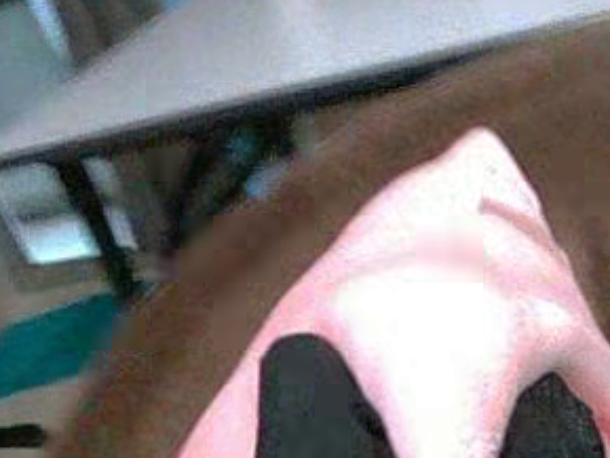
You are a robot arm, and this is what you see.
- how far away is pixel (361, 68) from the camera in this shot
- Estimated at 65.2 cm.
- Report the depth value at pixel (530, 55).
- 53.7 cm, roughly.
- Is pixel (380, 359) set back farther from the camera than pixel (581, 36)? (Y/N)
- N
